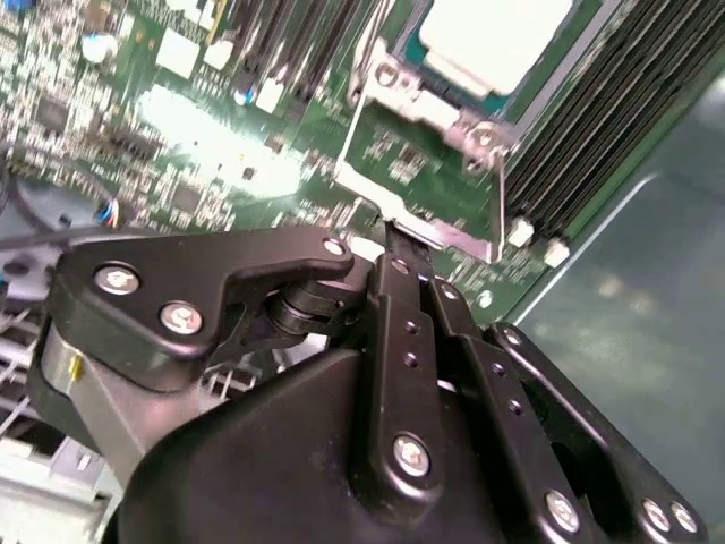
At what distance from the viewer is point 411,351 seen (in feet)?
0.281

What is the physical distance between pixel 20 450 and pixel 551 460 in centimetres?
18.0

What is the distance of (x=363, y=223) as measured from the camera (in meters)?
0.204

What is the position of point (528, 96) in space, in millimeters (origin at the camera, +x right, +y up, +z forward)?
(66, 68, 176)

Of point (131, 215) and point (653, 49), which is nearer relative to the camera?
point (653, 49)

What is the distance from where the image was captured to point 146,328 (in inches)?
2.58

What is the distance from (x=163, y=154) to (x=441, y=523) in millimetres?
175

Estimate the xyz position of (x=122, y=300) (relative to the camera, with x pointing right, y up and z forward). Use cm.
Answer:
(-3.6, -0.5, 6.8)

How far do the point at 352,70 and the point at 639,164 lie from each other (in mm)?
129

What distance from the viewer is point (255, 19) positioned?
0.518ft

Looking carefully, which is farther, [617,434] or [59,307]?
[617,434]

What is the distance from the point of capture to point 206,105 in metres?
0.177

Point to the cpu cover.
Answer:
[452, 235]

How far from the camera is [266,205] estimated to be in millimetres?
198

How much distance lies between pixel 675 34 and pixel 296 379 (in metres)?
0.191

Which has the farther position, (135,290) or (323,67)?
(323,67)

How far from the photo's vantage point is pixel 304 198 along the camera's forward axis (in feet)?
0.646

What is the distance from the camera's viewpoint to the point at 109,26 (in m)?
0.162
